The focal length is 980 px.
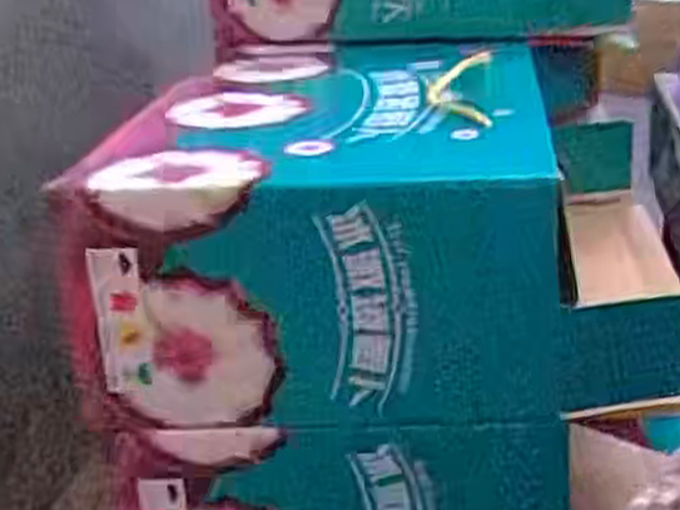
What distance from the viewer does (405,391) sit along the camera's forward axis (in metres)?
0.532

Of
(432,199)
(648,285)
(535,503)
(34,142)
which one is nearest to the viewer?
(432,199)

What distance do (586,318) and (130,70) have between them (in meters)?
0.862

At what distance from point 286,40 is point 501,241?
406mm

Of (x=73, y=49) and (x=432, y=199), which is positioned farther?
(x=73, y=49)

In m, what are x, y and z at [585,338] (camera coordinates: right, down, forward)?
(0.129, 0.044, 0.510)

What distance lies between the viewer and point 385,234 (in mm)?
498

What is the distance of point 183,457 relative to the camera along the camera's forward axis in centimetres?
56.9

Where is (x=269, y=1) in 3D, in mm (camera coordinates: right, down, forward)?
(-59, -214, 829)

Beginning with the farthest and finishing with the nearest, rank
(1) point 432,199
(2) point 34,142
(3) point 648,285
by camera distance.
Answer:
(2) point 34,142 > (3) point 648,285 > (1) point 432,199

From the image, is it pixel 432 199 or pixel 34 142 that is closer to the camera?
pixel 432 199

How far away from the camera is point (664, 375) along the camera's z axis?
1.718ft

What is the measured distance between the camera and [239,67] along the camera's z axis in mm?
782

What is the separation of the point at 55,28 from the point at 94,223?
2.245ft

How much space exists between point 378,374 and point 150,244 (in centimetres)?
13.6

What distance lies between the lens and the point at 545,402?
0.525m

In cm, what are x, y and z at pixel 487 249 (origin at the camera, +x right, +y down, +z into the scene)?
(7.5, -0.2, 49.4)

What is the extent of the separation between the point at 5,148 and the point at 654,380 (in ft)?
2.485

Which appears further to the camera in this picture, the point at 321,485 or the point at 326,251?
the point at 321,485

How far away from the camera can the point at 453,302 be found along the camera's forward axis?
50.9cm

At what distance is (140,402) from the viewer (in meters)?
0.554

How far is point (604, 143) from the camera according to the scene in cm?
83.4

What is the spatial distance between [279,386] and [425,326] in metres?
0.086
